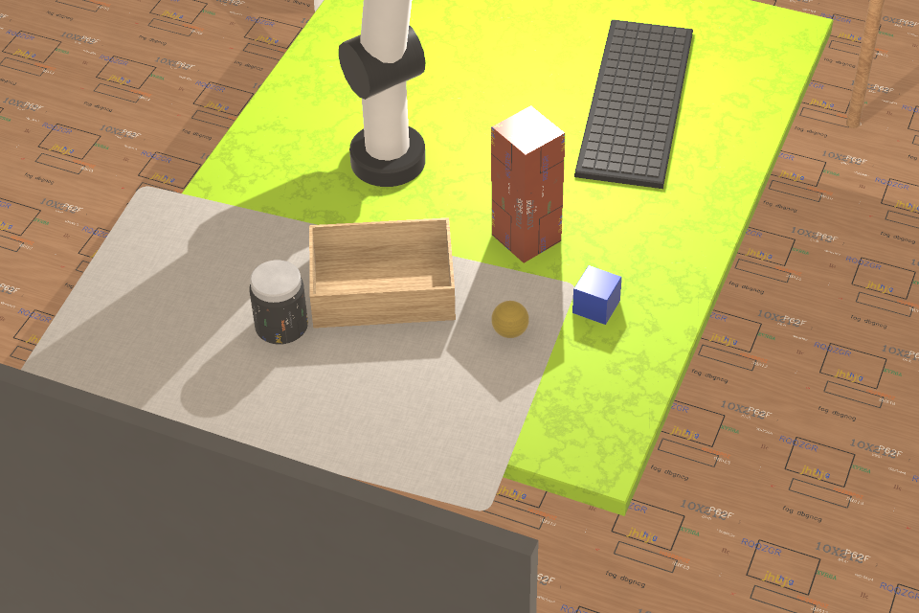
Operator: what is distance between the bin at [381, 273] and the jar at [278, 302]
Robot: 0.6 ft
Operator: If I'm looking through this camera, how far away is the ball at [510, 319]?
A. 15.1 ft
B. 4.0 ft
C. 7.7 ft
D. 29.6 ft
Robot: C
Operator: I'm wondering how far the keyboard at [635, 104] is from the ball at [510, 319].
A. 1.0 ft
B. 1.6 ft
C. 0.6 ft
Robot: B
